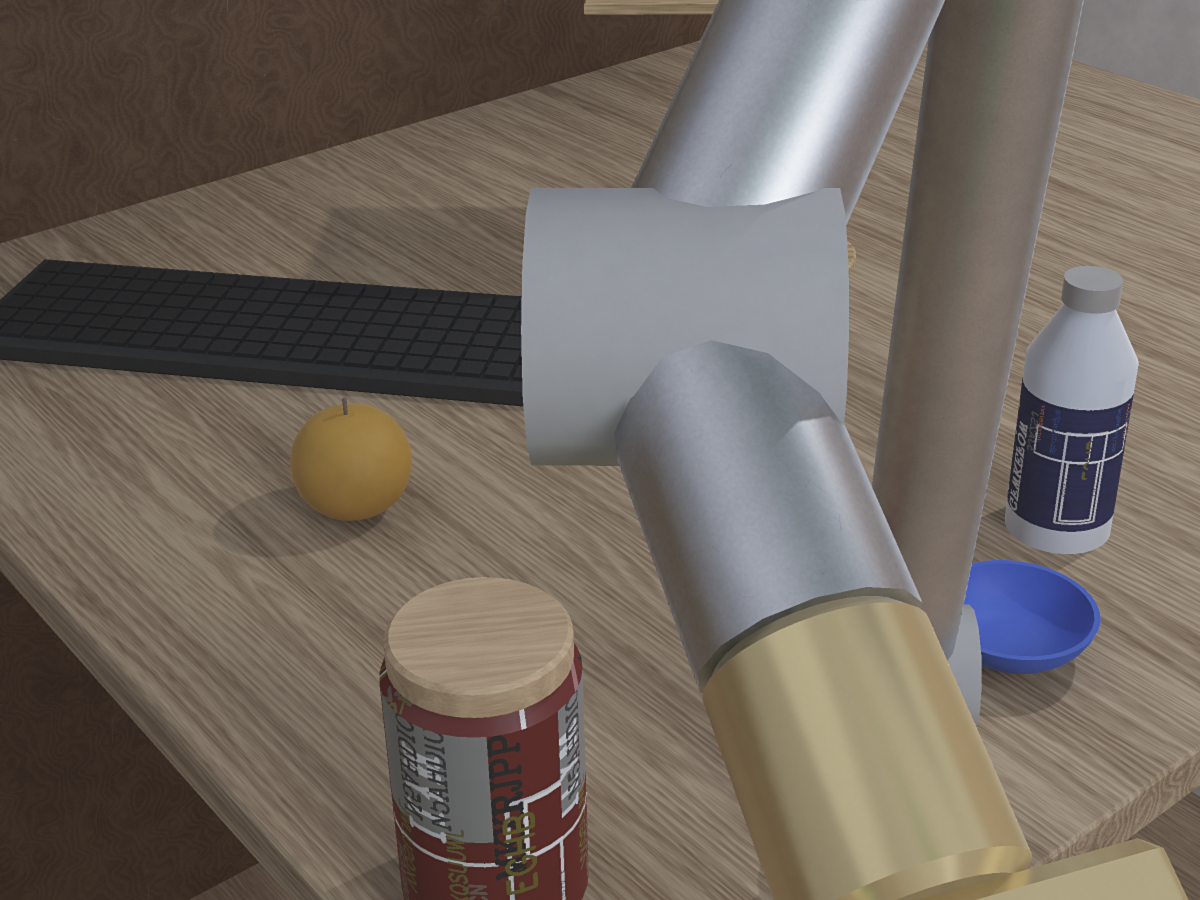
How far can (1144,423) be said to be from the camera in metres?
1.073

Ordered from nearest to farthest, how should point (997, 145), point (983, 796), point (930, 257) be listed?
point (983, 796) → point (997, 145) → point (930, 257)

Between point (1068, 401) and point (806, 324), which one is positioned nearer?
point (806, 324)

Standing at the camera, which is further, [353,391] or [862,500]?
[353,391]

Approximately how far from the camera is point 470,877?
2.274 ft

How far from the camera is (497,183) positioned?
4.643 feet

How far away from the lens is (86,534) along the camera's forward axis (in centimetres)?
98.9

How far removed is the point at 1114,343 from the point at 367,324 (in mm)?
509

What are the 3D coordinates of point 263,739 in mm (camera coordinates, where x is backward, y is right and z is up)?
(-835, -163, -141)

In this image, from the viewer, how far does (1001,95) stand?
0.483 m

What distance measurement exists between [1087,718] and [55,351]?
71.0 cm

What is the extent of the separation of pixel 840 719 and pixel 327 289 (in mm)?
987

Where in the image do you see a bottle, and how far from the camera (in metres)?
(1073,419), 0.911 metres

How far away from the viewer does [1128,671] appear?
0.868 m

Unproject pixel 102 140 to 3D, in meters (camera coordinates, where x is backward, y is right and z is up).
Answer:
(-1.352, -0.391, 0.243)

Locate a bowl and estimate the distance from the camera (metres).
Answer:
[1029,616], 0.900 metres

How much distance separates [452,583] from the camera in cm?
70.4

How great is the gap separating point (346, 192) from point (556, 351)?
3.718 ft

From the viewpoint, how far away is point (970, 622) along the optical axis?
692 millimetres
